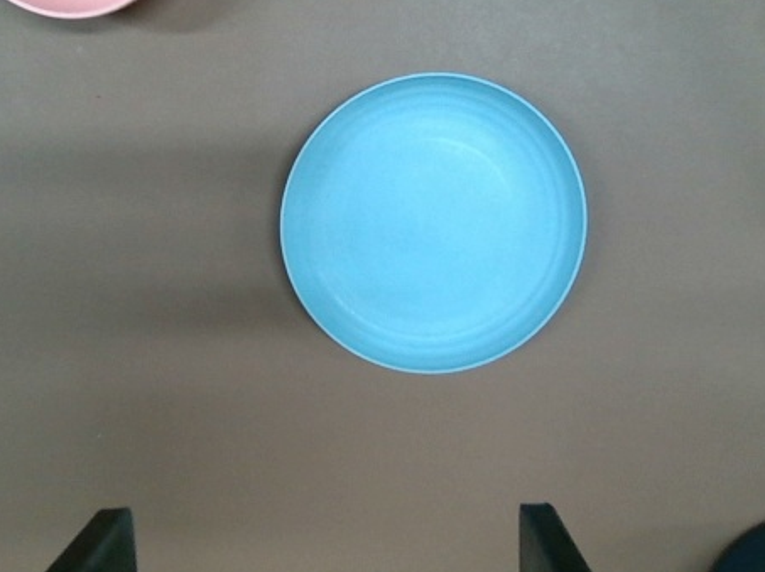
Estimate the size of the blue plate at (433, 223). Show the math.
Actual span ≈ 20.3 cm
Edge pixels: (325, 331), (541, 115)
Span in pixels = √((541 − 325)² + (331 − 115)²) = 305 px
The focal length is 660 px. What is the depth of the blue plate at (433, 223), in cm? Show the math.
Distance from the camera = focal length × actual span ÷ span in pixels = 660 × 20.3 ÷ 305 = 43.9 cm
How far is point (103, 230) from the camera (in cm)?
45.1
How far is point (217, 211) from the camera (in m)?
0.45
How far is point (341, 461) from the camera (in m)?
0.49
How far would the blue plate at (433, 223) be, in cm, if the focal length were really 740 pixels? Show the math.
Distance from the camera = focal length × actual span ÷ span in pixels = 740 × 20.3 ÷ 305 = 49.3 cm
